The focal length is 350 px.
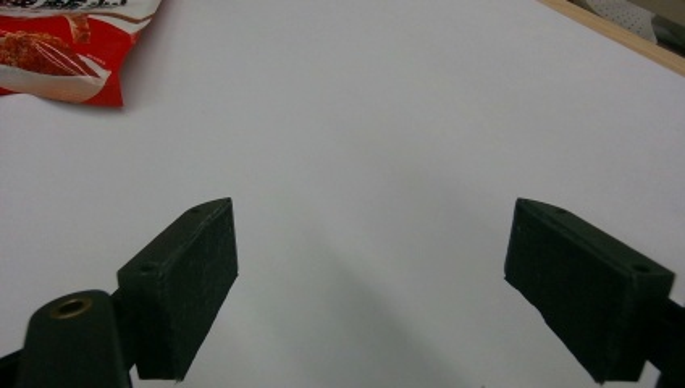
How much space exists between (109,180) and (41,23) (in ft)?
0.380

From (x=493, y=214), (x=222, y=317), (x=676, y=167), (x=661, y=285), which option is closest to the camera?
(x=661, y=285)

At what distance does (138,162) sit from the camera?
183mm

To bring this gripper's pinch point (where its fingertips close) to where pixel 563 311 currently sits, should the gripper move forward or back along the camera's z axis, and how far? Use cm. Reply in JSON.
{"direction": "back", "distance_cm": 3.3}

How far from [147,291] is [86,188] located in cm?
14.3

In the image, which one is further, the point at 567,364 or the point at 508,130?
the point at 508,130

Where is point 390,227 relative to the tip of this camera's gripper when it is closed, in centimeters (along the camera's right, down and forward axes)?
(1.6, 1.1, 6.7)

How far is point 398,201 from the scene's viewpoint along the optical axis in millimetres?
189

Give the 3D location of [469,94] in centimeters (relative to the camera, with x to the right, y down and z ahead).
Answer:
(9.0, -7.0, 24.8)

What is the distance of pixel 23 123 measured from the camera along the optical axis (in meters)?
0.188

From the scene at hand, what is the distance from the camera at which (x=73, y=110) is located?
0.197m

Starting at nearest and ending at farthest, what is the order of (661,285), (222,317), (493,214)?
(661,285) → (222,317) → (493,214)

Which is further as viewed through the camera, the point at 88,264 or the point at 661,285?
the point at 88,264

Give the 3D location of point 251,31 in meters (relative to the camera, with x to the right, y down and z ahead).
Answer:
(-0.067, -0.120, 0.259)

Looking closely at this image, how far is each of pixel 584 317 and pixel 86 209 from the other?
196mm

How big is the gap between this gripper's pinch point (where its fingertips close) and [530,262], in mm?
47

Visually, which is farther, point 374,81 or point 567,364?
point 374,81

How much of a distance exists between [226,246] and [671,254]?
0.234 m

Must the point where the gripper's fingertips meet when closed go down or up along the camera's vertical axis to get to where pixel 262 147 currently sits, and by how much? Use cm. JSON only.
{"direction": "up", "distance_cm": 3.2}

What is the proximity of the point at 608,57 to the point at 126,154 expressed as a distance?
0.373m

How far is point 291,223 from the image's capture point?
17.4cm

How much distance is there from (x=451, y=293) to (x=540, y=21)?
0.289 m

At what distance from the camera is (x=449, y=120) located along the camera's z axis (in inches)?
9.06

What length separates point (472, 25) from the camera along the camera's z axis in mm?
303

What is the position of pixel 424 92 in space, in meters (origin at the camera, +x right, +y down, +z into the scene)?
(0.057, -0.070, 0.243)

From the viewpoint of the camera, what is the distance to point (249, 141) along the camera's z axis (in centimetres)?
20.0

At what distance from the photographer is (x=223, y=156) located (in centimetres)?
19.2
